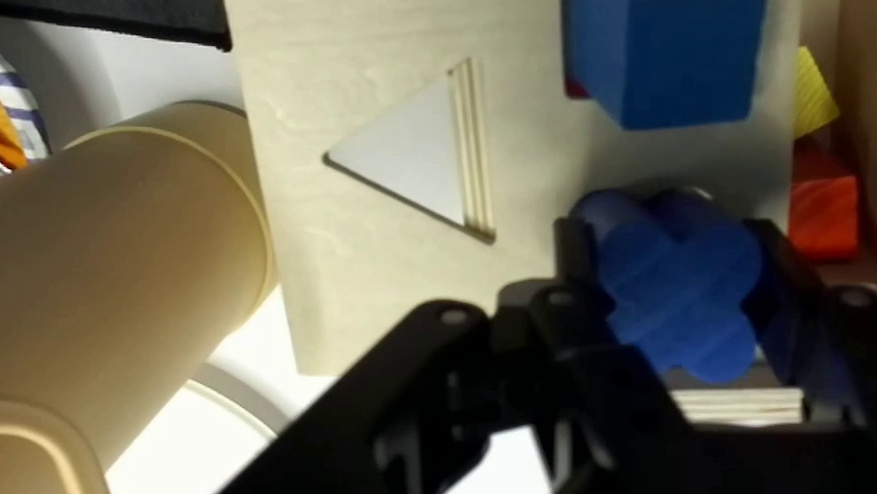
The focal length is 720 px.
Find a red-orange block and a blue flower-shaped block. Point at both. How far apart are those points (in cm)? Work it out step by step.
Red-orange block: at (821, 215), depth ≈ 23.6 cm
Blue flower-shaped block: at (681, 279), depth ≈ 14.2 cm
Difference across the image ≈ 6.6 cm
Depth difference = 23.6 - 14.2 = 9.4 cm
Straight-line distance = sqrt(difference across the image^2 + depth difference^2) = sqrt(6.6^2 + 9.4^2) = 11.5 cm
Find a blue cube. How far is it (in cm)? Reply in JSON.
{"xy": [681, 36], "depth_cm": 12.5}
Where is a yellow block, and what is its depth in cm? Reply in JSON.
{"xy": [813, 94], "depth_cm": 25.0}
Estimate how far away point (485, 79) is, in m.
0.17
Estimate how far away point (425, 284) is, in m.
0.18
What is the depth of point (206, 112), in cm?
30.0
